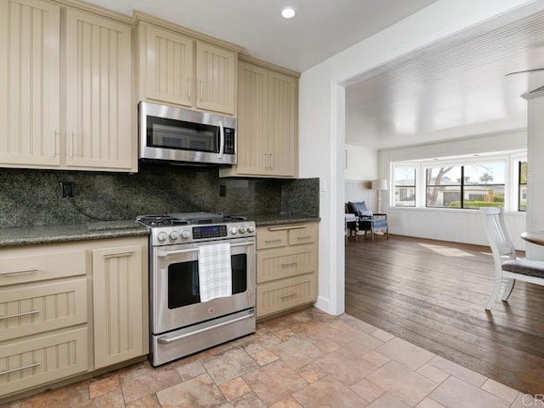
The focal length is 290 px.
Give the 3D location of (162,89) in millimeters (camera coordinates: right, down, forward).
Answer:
(-818, -853, 2210)

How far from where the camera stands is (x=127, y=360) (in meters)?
1.93

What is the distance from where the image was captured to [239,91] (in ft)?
8.89

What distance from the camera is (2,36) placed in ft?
5.89

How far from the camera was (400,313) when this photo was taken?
2.77 metres

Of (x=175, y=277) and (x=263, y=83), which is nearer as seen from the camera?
(x=175, y=277)

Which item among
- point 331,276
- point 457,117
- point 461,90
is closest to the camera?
point 331,276

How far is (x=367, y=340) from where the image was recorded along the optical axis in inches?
89.2

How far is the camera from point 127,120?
7.16 feet

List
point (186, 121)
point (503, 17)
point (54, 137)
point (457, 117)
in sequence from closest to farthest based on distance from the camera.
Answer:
point (503, 17)
point (54, 137)
point (186, 121)
point (457, 117)

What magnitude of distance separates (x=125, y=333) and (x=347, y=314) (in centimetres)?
188

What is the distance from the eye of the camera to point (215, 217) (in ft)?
7.77

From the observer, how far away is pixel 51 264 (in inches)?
65.6

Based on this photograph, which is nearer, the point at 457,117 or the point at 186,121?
the point at 186,121

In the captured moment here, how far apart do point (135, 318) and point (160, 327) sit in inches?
6.6

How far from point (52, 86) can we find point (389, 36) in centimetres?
239

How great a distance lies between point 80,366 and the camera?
176 cm

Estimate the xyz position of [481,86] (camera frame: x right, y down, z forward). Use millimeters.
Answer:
(2595, -1459, 3534)

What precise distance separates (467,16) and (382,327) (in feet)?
7.65

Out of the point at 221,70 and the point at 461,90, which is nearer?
the point at 221,70

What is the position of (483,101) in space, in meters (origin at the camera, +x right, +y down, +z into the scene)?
(3.03, -1.47, 4.09)

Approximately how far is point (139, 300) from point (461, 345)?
2351 mm

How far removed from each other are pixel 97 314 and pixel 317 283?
1.87 m
